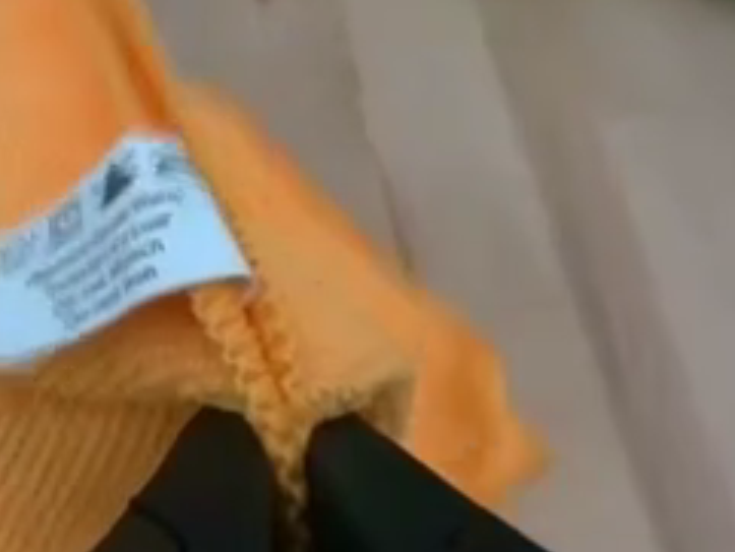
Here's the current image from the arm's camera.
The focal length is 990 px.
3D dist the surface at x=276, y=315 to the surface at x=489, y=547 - 3.2 centimeters
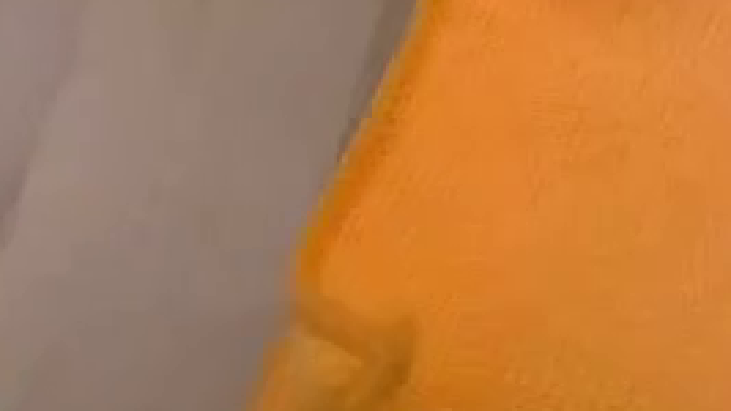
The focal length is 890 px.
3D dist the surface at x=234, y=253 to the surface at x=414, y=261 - 3.7 centimeters
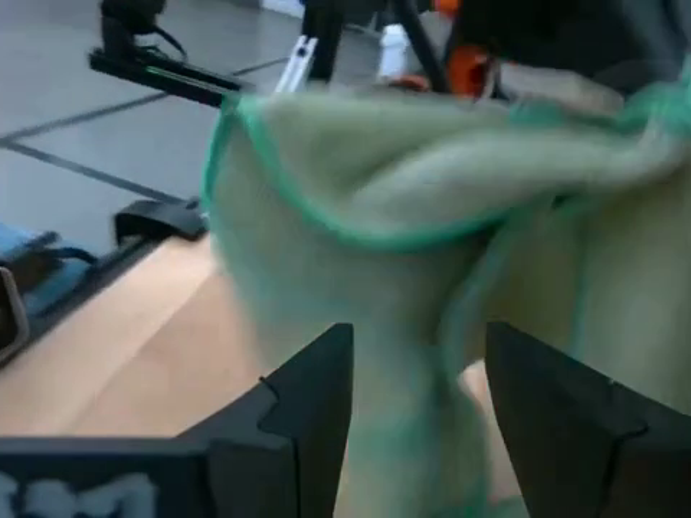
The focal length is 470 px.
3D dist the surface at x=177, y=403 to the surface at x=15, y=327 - 7.9 centimeters
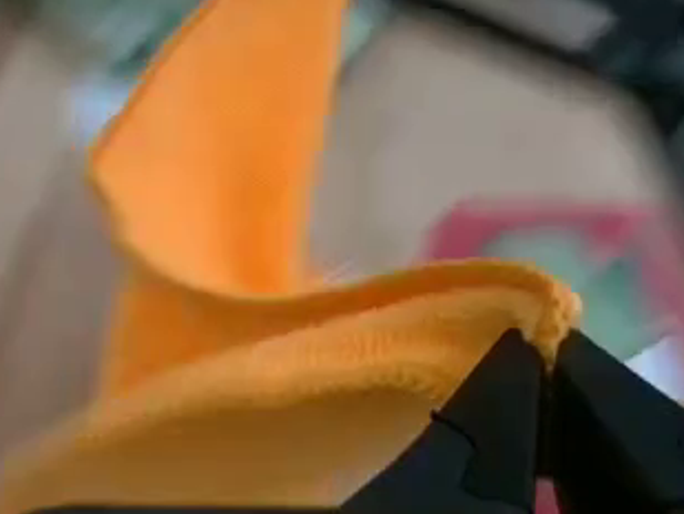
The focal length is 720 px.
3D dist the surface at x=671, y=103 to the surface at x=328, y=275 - 52.3 centimeters
